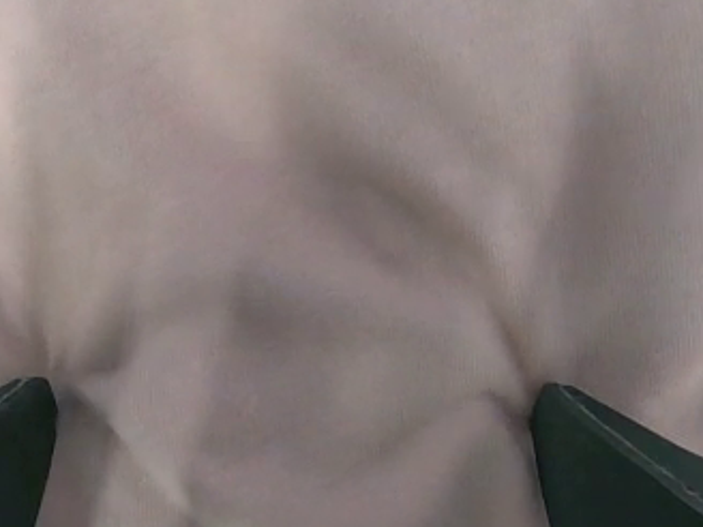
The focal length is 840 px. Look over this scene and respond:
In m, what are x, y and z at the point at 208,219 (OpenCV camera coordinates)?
(-0.025, -0.008, 0.145)

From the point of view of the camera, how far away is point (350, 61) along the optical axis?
0.144 metres

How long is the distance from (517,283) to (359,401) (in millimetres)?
34

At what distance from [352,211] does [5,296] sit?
64 mm

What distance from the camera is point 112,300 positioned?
14.5cm

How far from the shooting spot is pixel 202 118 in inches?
5.74

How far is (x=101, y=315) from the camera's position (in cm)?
14.5

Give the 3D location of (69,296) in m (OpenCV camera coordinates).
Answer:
(-0.050, 0.006, 0.146)

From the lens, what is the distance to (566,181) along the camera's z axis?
13.9 centimetres

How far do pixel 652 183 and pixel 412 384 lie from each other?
51 millimetres

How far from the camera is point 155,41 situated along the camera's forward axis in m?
0.145

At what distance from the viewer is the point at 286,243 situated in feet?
0.478

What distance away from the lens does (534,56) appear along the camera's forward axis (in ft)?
0.464

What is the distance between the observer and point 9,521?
4.94 inches

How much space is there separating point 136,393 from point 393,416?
45mm

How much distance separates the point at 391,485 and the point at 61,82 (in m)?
0.091

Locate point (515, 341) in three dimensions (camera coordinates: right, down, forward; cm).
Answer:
(2.7, 1.3, 14.1)

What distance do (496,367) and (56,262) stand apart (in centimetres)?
7.8
